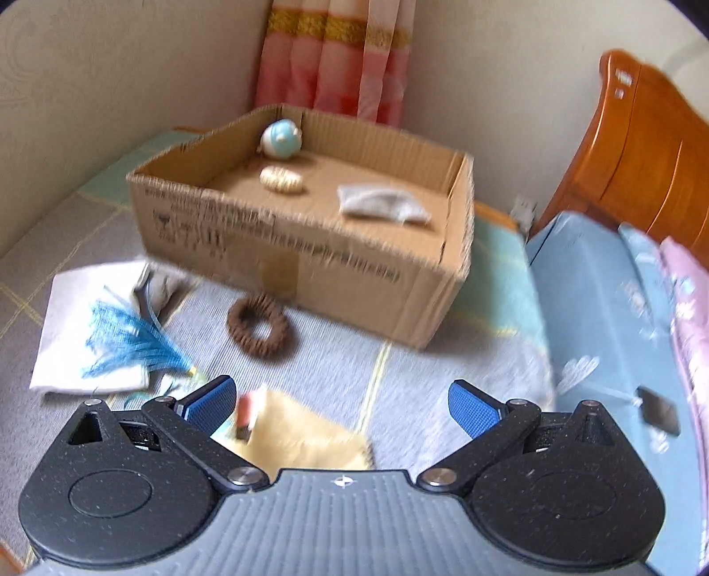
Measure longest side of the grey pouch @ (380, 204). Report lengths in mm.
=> 86 mm
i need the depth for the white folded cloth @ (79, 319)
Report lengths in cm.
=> 18.2 cm
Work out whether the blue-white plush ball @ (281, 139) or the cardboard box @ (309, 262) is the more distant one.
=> The blue-white plush ball
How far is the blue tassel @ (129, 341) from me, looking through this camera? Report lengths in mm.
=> 179 mm
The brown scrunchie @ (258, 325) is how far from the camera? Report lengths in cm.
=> 22.9 cm
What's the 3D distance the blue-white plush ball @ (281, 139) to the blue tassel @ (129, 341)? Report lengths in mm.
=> 275 mm
